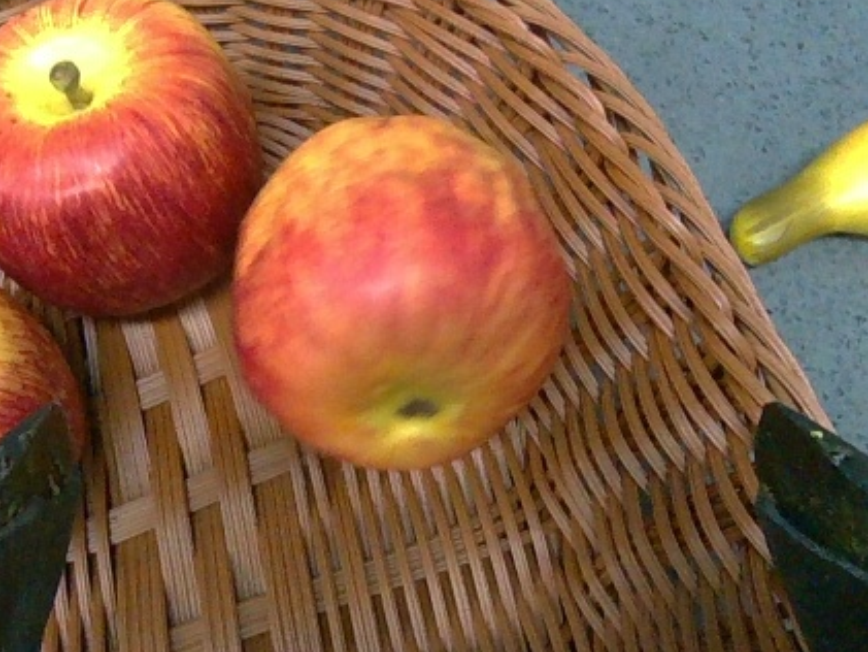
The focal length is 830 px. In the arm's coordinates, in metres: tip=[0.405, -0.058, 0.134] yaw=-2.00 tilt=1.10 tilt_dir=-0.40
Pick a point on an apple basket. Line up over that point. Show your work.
Apple basket: at (574, 572)
Spot straight below the gripper: (378, 580)
Offset right in the image ≈ 0.043 m
Offset up in the image ≈ 0.001 m
Image right, in the arm's axes = (cos(yaw), sin(yaw)) = (cos(-2.00), sin(-2.00)) = (-0.416, -0.909)
Image up, in the arm's axes = (-sin(yaw), cos(yaw)) = (0.909, -0.416)
Move = offset right * image right + offset up * image up = 0.043 * (-0.416, -0.909) + 0.001 * (0.909, -0.416) = (-0.017, -0.040) m
Goal = tip + move = (0.405, -0.058) + (-0.017, -0.040) = (0.388, -0.098) m
Length of the move = sqrt((-0.017)^2 + (-0.040)^2) = 0.043 m
Already lined up (within 0.02 m)? 0.043 >= 0.02, so no
